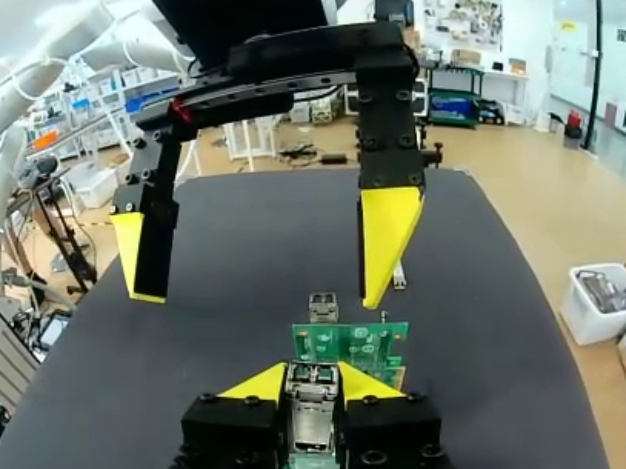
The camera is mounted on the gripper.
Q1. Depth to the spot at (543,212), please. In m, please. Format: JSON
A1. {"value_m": 1.80}

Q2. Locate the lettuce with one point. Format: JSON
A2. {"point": null}

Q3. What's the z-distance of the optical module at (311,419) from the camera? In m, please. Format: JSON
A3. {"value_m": 0.10}

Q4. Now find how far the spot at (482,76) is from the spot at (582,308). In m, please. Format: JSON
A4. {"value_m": 3.26}

